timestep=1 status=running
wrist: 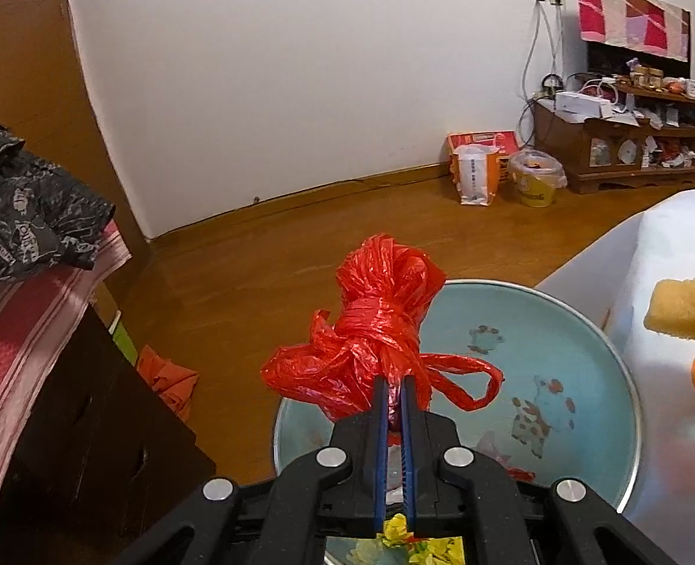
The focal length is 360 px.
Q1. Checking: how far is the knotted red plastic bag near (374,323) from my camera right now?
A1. 0.13 m

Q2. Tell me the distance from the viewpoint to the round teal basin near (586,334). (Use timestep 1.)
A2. 0.20 m

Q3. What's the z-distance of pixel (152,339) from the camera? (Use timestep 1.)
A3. 1.35 m

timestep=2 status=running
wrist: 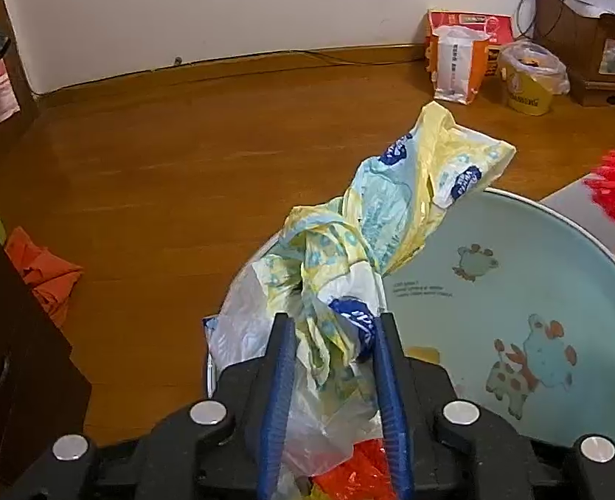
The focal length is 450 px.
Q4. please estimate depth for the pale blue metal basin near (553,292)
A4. 0.26 m

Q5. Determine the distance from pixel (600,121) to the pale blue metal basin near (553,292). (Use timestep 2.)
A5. 1.58 m

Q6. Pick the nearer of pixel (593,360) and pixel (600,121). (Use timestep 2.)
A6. pixel (593,360)

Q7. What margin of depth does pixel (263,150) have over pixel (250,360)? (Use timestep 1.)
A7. 0.68 m

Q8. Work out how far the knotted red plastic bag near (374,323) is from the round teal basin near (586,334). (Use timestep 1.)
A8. 0.16 m

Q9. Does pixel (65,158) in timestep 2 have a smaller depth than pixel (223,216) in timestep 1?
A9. yes

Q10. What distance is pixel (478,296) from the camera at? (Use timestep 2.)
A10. 0.31 m

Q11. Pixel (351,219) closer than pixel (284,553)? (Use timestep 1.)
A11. no

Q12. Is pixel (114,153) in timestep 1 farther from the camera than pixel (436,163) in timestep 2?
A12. yes

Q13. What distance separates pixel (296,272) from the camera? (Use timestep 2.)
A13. 0.14 m

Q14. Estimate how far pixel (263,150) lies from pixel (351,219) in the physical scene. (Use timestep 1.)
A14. 0.63 m

